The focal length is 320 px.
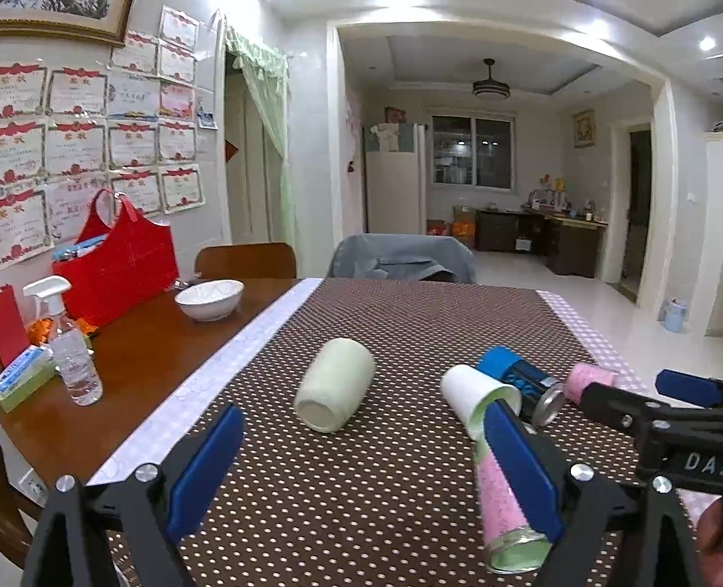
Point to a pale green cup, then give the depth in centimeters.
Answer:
[336, 383], 34.1 centimeters

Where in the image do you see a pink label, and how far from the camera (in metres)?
(506, 512), 0.191 metres

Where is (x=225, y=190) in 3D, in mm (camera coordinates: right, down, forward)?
(-724, -559, 1556)

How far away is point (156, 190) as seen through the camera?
1048 mm

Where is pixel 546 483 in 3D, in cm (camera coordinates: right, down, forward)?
(4.7, 4.7, 6.1)

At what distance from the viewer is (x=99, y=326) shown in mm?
610

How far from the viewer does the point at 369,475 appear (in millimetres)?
286

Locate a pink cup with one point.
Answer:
[589,378]

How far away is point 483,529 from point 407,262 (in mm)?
994

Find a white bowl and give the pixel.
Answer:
[209,298]

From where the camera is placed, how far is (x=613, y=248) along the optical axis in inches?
122.21

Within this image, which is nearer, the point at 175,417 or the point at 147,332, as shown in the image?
the point at 175,417

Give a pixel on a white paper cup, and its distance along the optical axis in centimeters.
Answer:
(476, 391), 33.4 centimeters

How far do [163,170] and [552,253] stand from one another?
4.149 meters

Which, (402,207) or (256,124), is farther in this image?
(402,207)

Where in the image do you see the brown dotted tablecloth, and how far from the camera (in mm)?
[386,490], 268 mm

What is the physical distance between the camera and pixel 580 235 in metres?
3.307

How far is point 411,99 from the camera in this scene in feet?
13.865

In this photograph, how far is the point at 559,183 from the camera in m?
4.135

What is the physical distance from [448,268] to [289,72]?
2.234 metres

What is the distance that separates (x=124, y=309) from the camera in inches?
27.40

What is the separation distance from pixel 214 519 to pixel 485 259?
170.94 inches

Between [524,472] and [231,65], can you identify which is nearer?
[524,472]
